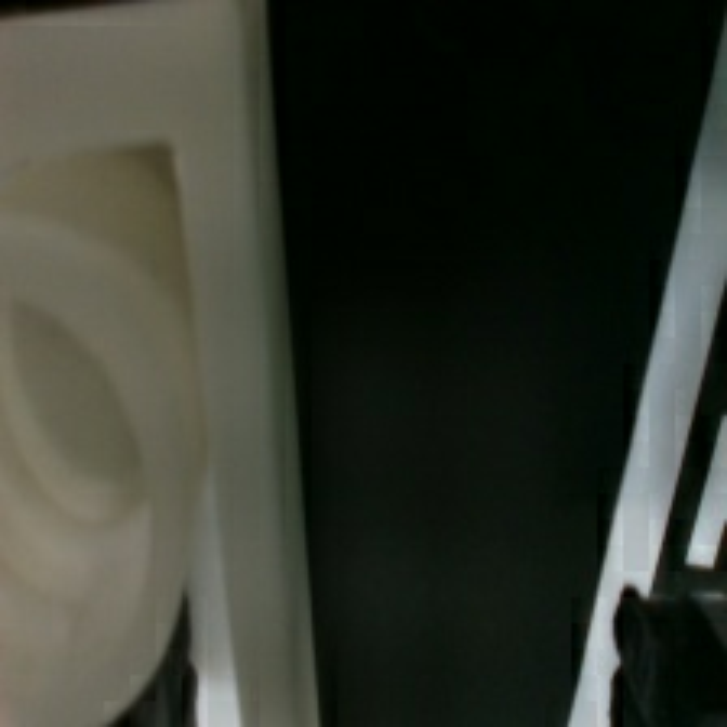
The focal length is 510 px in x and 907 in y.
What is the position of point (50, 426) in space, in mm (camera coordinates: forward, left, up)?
(80, 50, -6)

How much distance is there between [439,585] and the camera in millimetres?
100

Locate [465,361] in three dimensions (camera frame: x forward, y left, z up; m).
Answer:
(0.090, -0.017, 0.000)

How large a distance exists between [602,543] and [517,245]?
41mm

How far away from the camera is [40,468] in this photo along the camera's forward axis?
3.20 inches

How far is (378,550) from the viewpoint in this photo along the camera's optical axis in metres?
0.090

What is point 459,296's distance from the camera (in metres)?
0.087

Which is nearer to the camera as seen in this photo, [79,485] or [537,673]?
[79,485]

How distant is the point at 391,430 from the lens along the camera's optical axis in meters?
0.091

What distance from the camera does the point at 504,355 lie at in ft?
0.297

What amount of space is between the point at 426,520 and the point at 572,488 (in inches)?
1.12

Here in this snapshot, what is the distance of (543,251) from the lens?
0.087 meters

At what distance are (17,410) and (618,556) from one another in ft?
0.355

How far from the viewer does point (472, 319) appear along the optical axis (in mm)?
89

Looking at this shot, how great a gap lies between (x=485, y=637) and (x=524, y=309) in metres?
0.040

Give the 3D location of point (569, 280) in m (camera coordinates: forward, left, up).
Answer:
(0.089, -0.035, 0.007)

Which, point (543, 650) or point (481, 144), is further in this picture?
point (543, 650)

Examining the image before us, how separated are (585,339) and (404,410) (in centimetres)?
3.3

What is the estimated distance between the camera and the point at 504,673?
107mm
